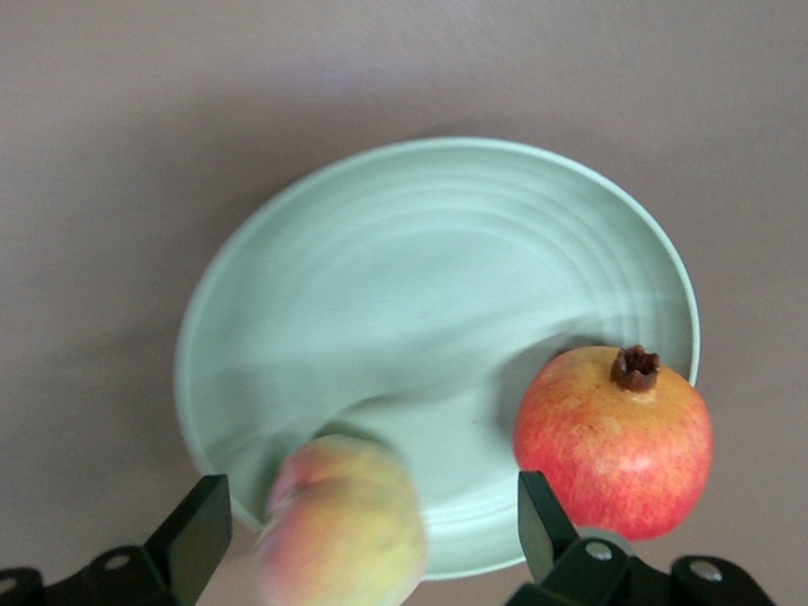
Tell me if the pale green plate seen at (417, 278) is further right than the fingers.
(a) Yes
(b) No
a
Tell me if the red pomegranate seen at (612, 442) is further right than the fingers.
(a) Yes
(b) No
a
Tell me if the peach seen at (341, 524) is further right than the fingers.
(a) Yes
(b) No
b
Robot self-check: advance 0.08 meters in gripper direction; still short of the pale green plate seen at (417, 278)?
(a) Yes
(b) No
b
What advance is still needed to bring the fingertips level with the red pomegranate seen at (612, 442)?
0.5 inches
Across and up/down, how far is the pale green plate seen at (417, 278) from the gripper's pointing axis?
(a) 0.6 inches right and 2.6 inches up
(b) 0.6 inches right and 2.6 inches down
a
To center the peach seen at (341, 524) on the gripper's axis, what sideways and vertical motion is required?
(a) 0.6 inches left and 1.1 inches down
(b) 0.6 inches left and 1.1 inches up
a
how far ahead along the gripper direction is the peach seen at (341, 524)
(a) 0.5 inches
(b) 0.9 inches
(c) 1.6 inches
b
